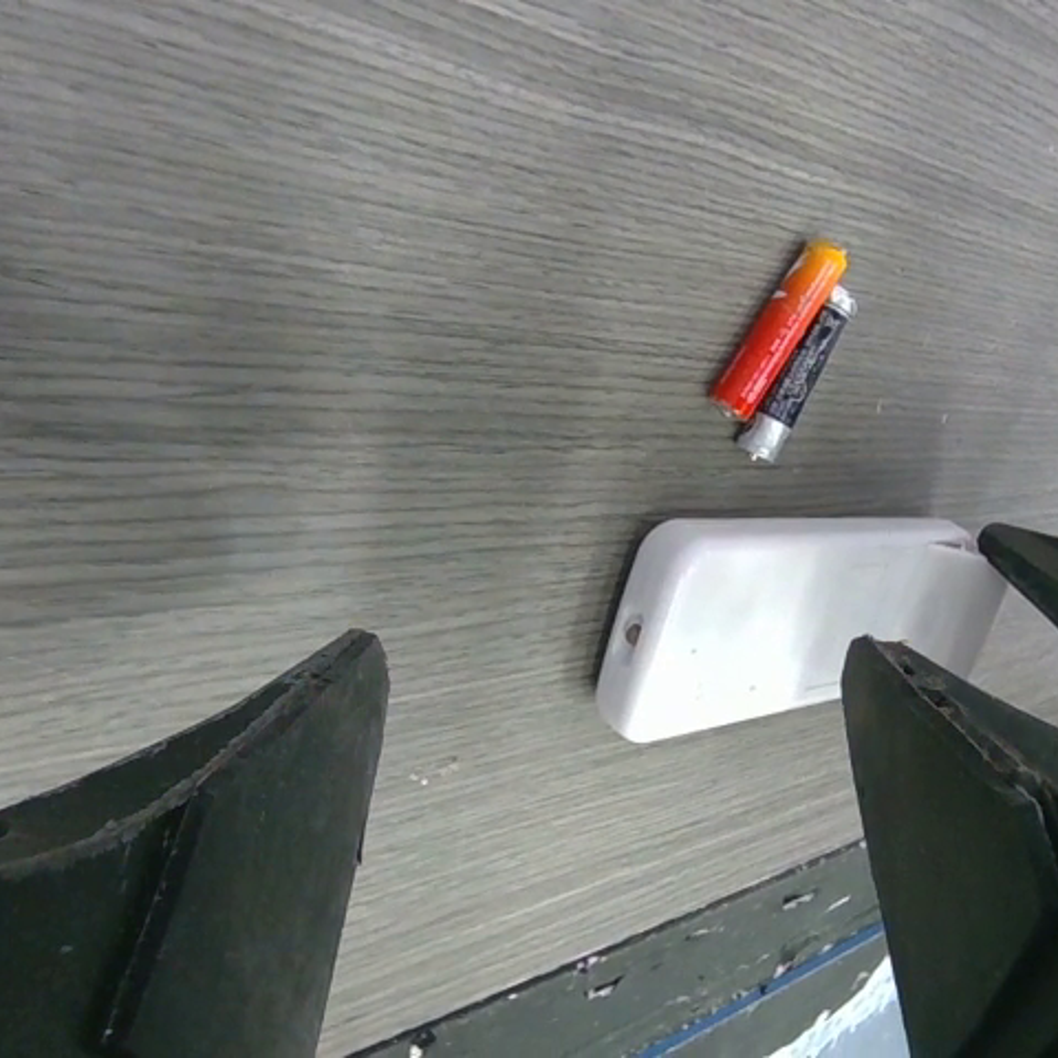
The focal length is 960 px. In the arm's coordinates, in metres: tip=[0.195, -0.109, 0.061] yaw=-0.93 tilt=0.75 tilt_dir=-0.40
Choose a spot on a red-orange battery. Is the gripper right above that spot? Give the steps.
Red-orange battery: pixel (801, 296)
Where the gripper would land: (456, 518)
Offset right in the image ≈ 0.083 m
Offset up in the image ≈ 0.031 m
Image right, in the arm's axes = (cos(yaw), sin(yaw)) = (cos(-0.93), sin(-0.93)) = (0.598, -0.802)
Image up, in the arm's axes = (-sin(yaw), cos(yaw)) = (0.802, 0.598)
Move = offset right × image right + offset up × image up = 0.083 × (0.598, -0.802) + 0.031 × (0.802, 0.598) = (0.074, -0.048) m
Goal = tip + move = (0.195, -0.109) + (0.074, -0.048) = (0.269, -0.157) m
Length of the move = √(0.074² + (-0.048)²) = 0.088 m
Lined up (within 0.02 m)? 0.088 ≥ 0.02, so no
